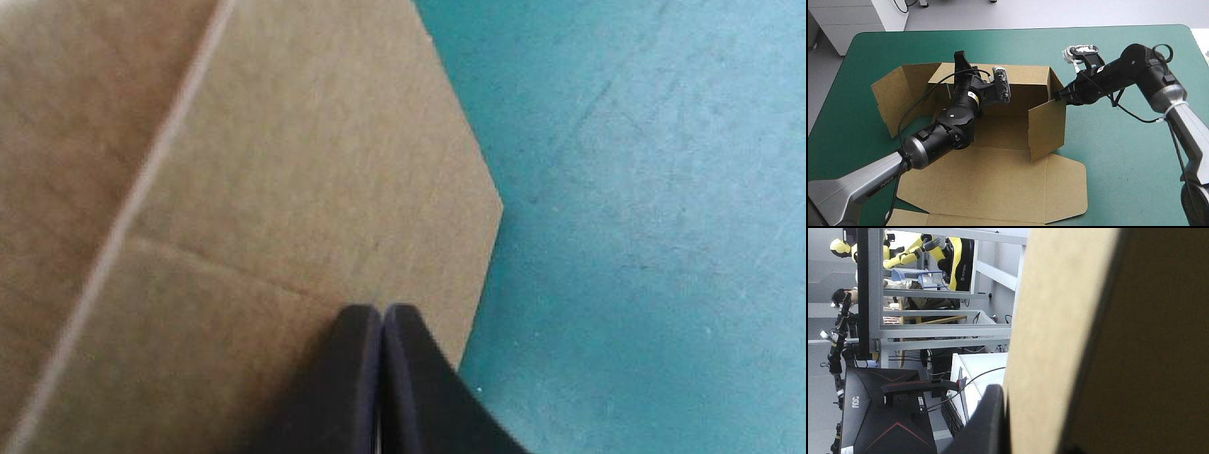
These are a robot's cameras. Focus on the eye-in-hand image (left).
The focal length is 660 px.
The lateral shift required before the jaws line up with the board at (214, 181) is 20 millimetres left.
To line the gripper up with the board at (214, 181) in its own frame, it must move 45 millimetres up.
